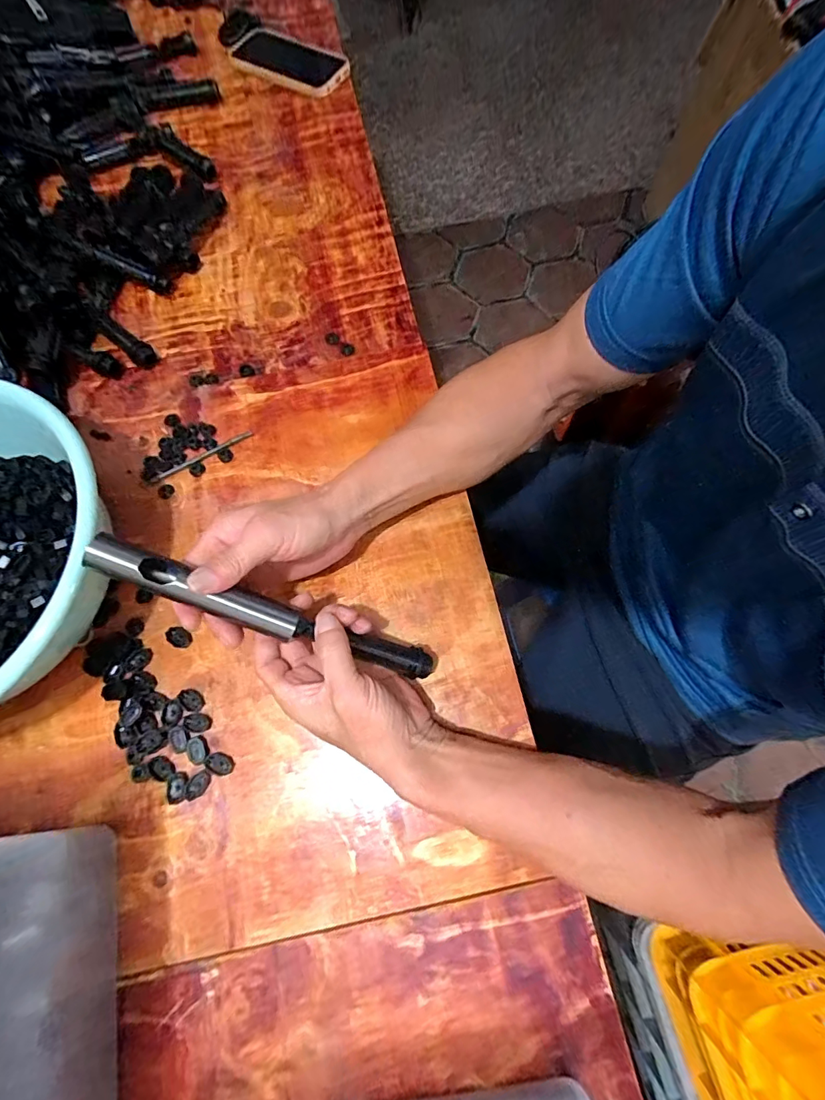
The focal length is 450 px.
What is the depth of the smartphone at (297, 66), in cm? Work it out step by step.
Opposite edges: (237, 43), (344, 81)
Actual size across the line of sight: about 16.0 cm
Size in the image = sqrt((344 - 237)^2 + (81 - 43)^2) = 114 px
Depth = focal length * actual size / size in the image = 450 * 16.0 / 114 = 63.2 cm
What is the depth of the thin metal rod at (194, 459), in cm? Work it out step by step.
Opposite edges: (148, 483), (251, 433)
Actual size across the line of sight: about 11.6 cm
Size in the image = sqrt((251 - 148)^2 + (483 - 433)^2) = 114 px
Depth = focal length * actual size / size in the image = 450 * 11.6 / 114 = 45.8 cm
